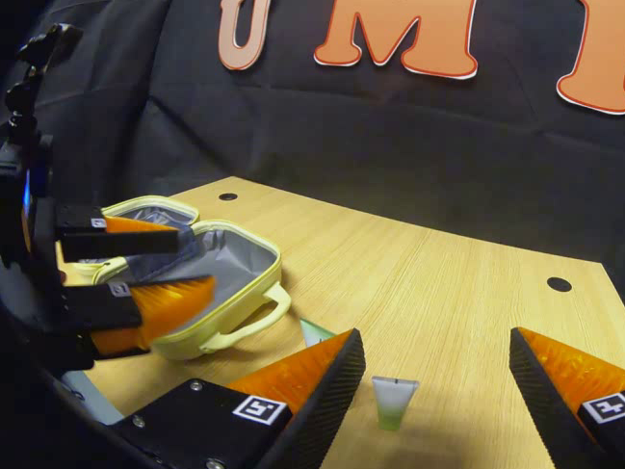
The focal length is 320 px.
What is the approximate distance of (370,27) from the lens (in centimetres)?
49.1

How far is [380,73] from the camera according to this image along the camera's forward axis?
53.7 cm

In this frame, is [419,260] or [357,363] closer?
[357,363]

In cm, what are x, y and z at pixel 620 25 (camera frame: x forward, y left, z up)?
(19.7, -47.4, 41.3)

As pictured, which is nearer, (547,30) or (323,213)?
(547,30)

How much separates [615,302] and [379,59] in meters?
0.736

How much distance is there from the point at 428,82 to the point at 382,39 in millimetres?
144

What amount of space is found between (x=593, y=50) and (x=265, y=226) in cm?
77.9

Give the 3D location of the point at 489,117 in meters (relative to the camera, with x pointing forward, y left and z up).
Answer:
(0.460, -0.313, 0.246)

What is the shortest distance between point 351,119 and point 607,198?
1.923ft

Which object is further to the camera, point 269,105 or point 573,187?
point 269,105

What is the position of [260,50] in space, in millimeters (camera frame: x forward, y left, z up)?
(680, 188, 519)

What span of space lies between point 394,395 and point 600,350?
35.8cm

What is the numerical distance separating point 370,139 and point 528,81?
35.8 centimetres

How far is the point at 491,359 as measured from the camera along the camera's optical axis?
336 mm

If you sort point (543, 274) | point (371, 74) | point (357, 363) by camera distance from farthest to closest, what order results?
point (371, 74), point (543, 274), point (357, 363)

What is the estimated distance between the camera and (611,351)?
275 mm

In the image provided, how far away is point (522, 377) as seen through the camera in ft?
0.334

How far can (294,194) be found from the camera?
86.9 centimetres

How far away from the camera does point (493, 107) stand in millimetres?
444

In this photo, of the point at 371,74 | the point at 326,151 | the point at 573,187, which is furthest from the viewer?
the point at 326,151

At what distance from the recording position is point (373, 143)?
2.095 feet

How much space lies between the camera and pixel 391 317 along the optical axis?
1.433ft
